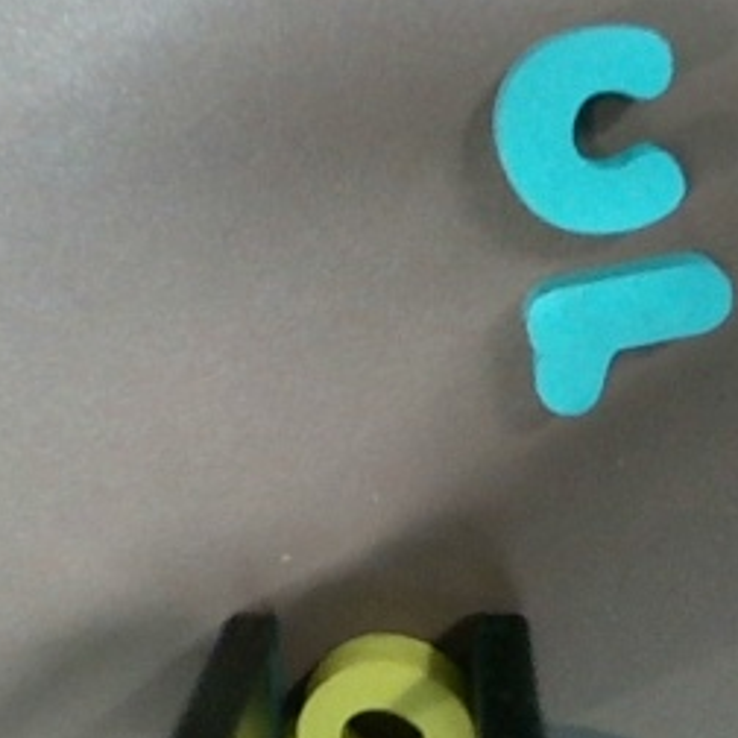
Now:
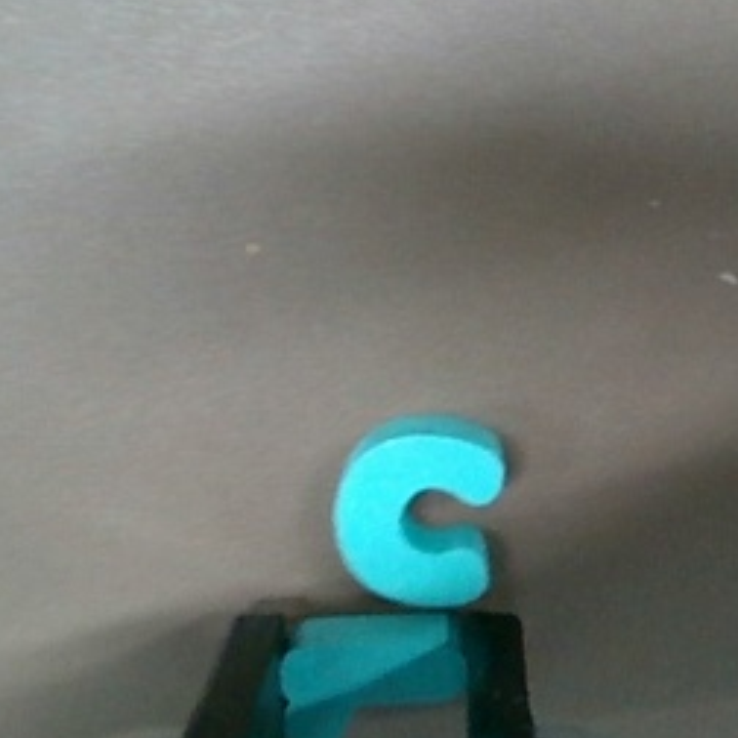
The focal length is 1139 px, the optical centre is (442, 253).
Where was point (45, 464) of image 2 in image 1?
[168, 212]
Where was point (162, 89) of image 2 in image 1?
out of view
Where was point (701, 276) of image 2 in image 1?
out of view
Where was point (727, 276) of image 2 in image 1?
out of view
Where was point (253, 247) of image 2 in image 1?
out of view
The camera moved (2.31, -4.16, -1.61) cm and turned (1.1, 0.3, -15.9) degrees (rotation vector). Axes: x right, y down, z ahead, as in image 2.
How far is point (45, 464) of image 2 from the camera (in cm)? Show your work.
Same point in image 1: (168, 212)
Lens distortion: small
Corrected for the turn = (168, 212) rotated by (-1.1, -0.3, 15.9) degrees = (181, 159)
Disparity in y = 159 - 464 = -305 px
Pixels from centre = 159 - 253 = -94 px
Depth = (focal length · move down - pixels from centre · move ahead) / disparity = (1139 · (-4.16) - (-94) · (-1.61)) / (-305) = (-4738.24 - 151.34) / (-305) = -4889.58 / (-305) = 16.0 cm
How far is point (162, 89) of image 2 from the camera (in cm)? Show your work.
Same point in image 1: out of view, so can't triangulate
Depth by eye ≈ 15.0 cm
